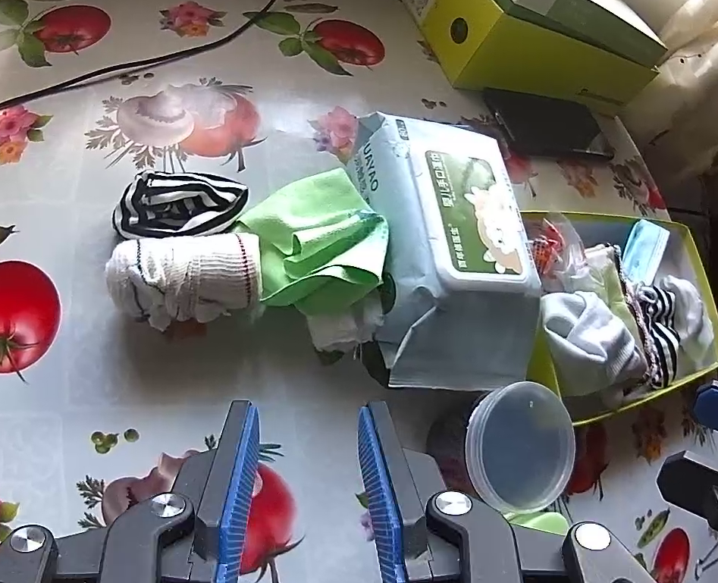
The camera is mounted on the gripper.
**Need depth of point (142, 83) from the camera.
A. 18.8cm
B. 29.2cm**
B

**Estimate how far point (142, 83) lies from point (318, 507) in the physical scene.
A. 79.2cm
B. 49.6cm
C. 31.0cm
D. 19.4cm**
C

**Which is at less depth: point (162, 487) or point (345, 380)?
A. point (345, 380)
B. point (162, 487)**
B

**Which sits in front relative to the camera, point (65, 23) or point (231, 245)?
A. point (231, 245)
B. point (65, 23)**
A

